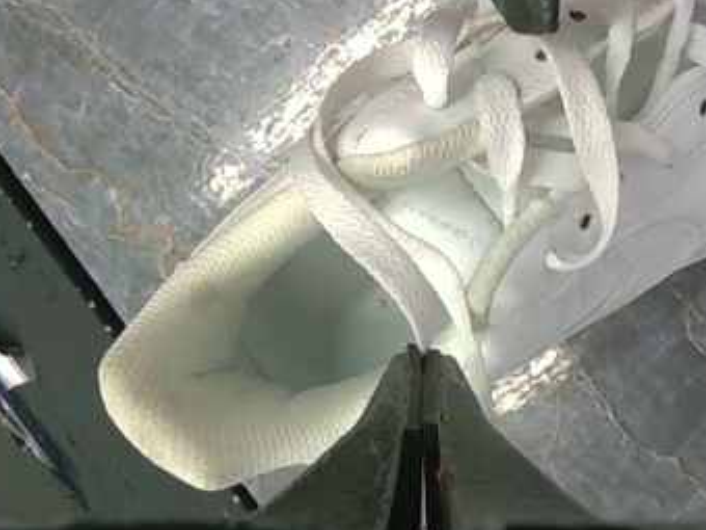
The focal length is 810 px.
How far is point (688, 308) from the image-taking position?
0.259 metres

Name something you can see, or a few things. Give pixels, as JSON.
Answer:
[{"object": "lace", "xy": [368, 248]}]

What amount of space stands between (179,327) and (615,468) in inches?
6.33

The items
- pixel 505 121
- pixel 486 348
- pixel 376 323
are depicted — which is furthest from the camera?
pixel 376 323

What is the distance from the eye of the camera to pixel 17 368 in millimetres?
356

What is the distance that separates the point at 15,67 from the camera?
1.096ft

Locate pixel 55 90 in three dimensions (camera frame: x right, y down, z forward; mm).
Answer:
(-116, -68, 330)

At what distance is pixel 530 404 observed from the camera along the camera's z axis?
283mm

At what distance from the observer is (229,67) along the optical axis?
0.303 metres

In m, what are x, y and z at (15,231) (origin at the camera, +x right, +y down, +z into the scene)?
(-0.137, -0.014, 0.347)

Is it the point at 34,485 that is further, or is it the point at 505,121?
the point at 34,485

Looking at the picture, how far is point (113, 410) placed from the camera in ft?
0.647

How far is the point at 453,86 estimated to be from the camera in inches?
6.65

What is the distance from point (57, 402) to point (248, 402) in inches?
6.70

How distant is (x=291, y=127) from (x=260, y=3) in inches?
1.79

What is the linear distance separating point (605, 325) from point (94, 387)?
0.681 ft

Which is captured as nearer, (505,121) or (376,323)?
(505,121)

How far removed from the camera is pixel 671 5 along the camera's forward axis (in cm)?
16.7
